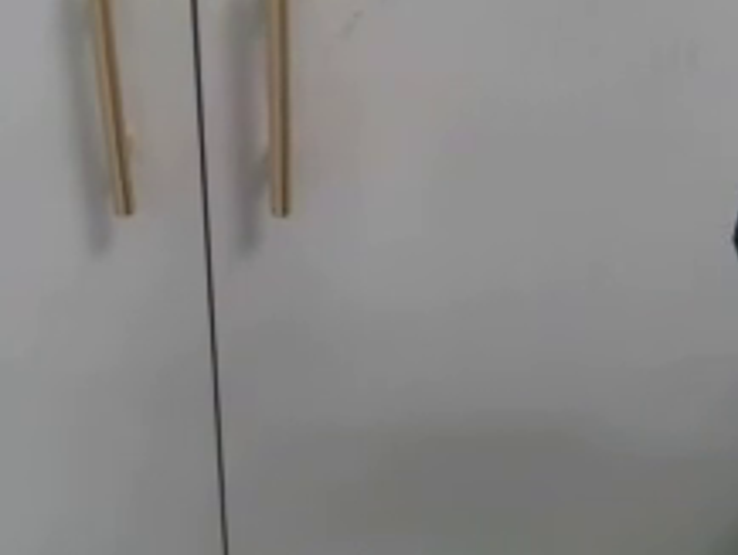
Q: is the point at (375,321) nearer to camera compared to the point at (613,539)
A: Yes
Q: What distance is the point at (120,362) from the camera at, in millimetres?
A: 658 millimetres
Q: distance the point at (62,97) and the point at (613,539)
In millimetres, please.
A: 496 millimetres
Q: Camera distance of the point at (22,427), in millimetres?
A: 688 millimetres
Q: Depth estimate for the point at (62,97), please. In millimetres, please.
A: 542 millimetres
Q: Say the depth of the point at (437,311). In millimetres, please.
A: 650 millimetres
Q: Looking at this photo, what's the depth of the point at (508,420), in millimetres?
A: 713 millimetres
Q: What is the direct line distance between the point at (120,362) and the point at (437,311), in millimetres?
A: 191 millimetres
